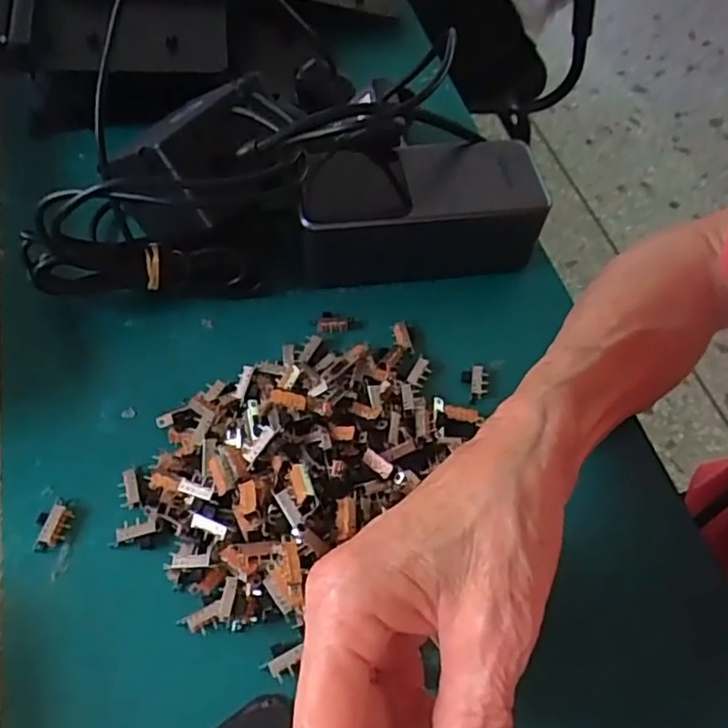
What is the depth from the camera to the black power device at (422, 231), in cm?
34.7
